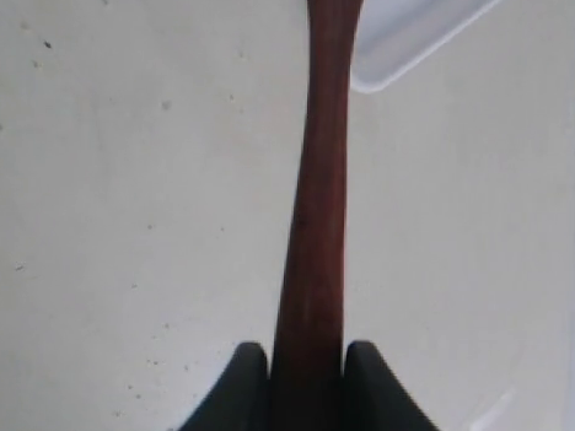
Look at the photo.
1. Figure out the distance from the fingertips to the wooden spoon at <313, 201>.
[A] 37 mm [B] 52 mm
A
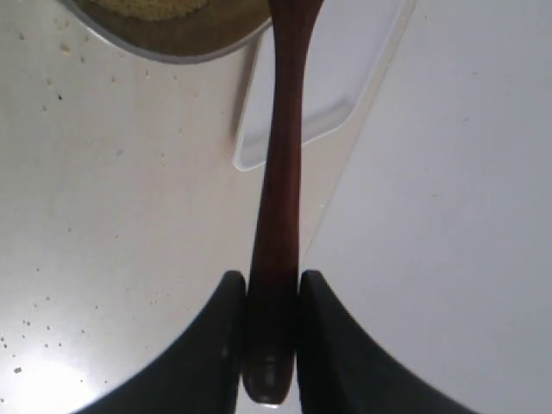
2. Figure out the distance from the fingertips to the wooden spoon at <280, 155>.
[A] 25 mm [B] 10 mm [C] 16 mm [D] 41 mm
D
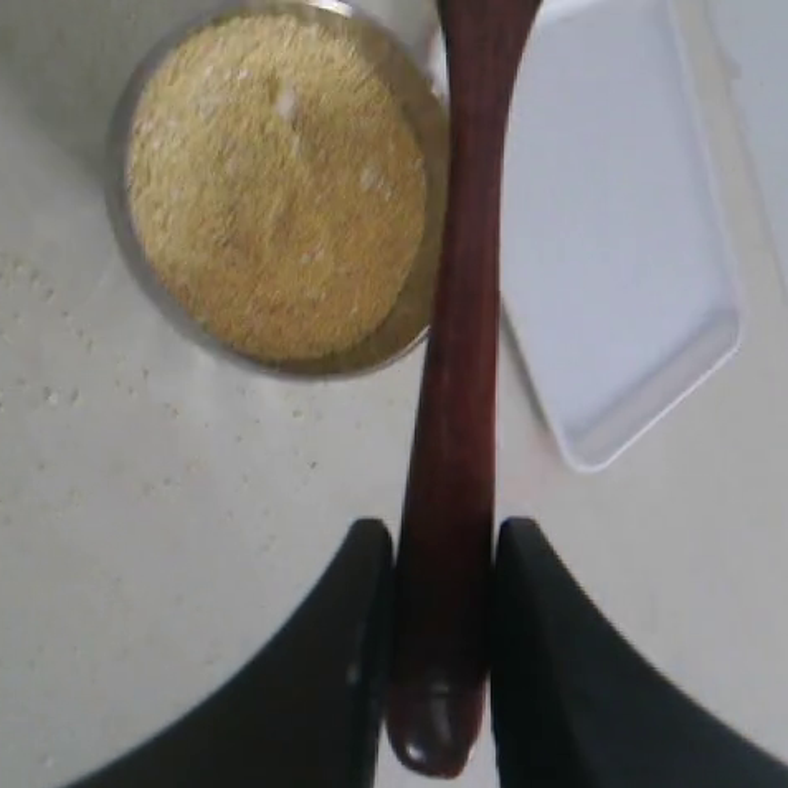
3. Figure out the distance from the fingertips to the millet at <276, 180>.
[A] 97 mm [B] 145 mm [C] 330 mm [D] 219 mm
D
